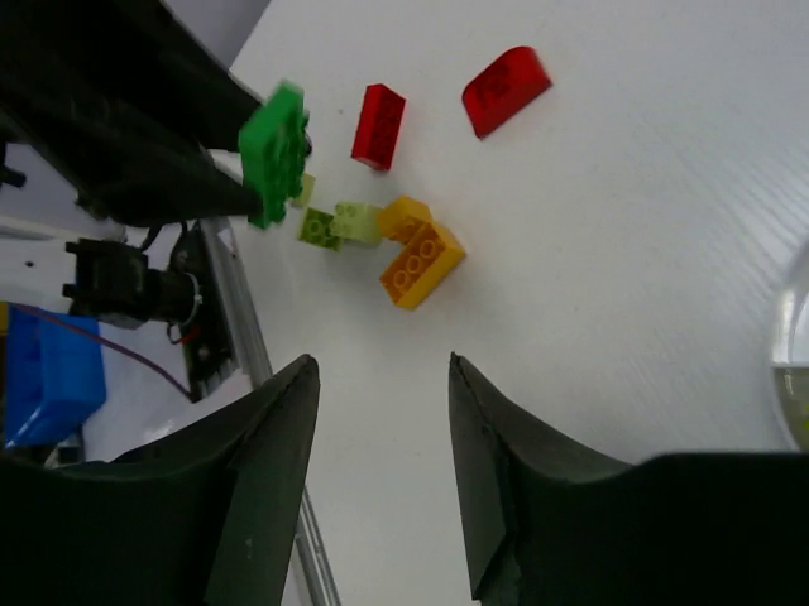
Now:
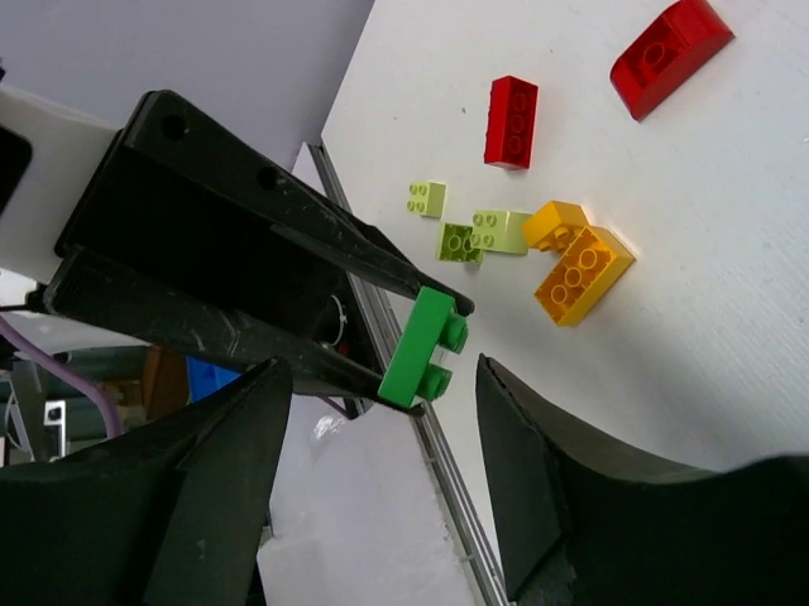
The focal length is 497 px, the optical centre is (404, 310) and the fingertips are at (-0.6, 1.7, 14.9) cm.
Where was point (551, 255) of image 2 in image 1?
[398, 244]
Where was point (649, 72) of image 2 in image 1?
[490, 100]
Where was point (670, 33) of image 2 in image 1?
[507, 71]
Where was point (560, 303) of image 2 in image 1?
[400, 287]
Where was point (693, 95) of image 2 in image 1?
[522, 124]
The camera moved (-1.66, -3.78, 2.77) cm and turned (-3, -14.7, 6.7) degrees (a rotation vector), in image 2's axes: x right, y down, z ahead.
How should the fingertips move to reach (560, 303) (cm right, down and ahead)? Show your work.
Match in image 1: (400, 287)
Lens distortion: small
Without the rotation = (400, 287) rotated by (3, 14.7, -6.7) degrees = (526, 253)
Shift in y = 253 - 303 = -50 px
Pixels from centre = 253 - 310 = -57 px
Depth = (focal length * move down - pixels from centre * move ahead) / shift = (497 * (-3.78) - (-57) * 2.77) / (-50) = (-1878.66 - (-157.89)) / (-50) = -1720.77 / (-50) = 34.4 cm
Right of the camera = (x - centre x) * depth / focal length = (560 - 404) * 34.4 / 497 = 10.8 cm
Down from the camera = (y - centre y) * depth / focal length = (303 - 310) * 34.4 / 497 = -0.5 cm
From the fingertips = (right, down, depth) - fingertips = (10.8, -0.5, 34.4) - (-0.6, 1.7, 14.9) = (11.4, -2.2, 19.5) cm
Would the fingertips close on that exact spot? no
